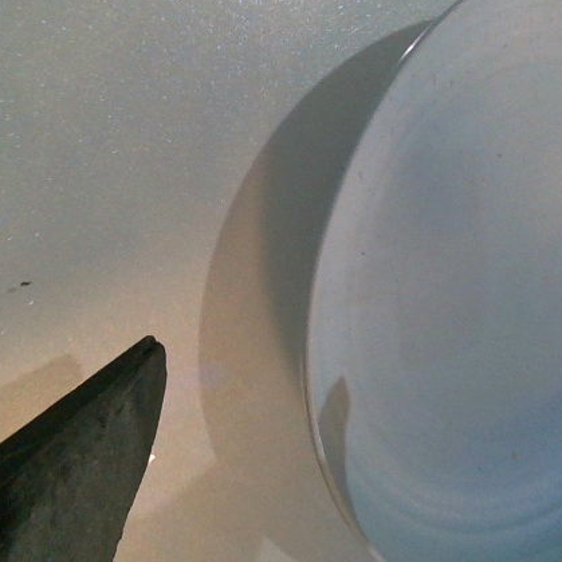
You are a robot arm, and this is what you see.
<question>Would the gripper still be short of the plate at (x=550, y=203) after advancing 0.2m in the direction it points?</question>
<answer>no</answer>
<question>need to line the fingers up with the plate, which way, left or right?</question>
<answer>right</answer>
